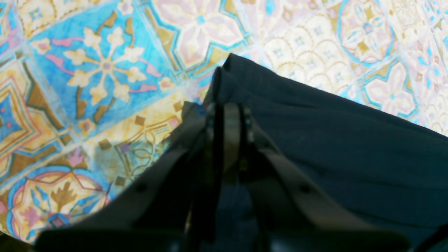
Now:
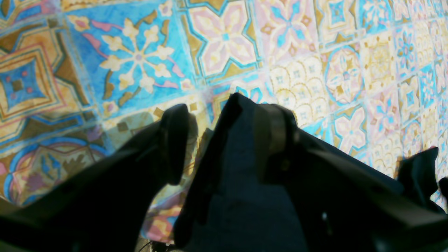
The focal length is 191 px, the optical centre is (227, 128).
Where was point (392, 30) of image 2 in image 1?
out of view
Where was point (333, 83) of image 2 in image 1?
[352, 40]
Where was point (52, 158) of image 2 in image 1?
[40, 190]
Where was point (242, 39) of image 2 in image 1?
[221, 17]
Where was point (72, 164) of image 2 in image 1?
[60, 193]
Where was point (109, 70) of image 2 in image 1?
[78, 87]
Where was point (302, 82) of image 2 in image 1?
[309, 50]
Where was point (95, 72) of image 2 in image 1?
[64, 92]
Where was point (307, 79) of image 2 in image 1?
[315, 45]
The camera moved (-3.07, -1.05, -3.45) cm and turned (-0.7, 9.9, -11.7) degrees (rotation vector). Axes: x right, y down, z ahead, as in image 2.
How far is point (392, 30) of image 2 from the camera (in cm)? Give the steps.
Same point in image 1: out of view, so can't triangulate
Depth by eye: about 31.9 cm
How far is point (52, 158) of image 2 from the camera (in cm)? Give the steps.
Same point in image 1: (40, 190)
Lens distortion: small
Without the rotation = (40, 190) rotated by (0.7, -9.9, 11.7) degrees = (-49, 149)
Shift in x = -49 - 52 = -101 px
Pixels from centre = -49 - 227 = -276 px
Depth = (focal length * move right - pixels from centre * move ahead) / shift = (191 * (-3.07) - (-276) * (-3.45)) / (-101) = (-586.37 - 952.2) / (-101) = -1538.57 / (-101) = 15.2 cm
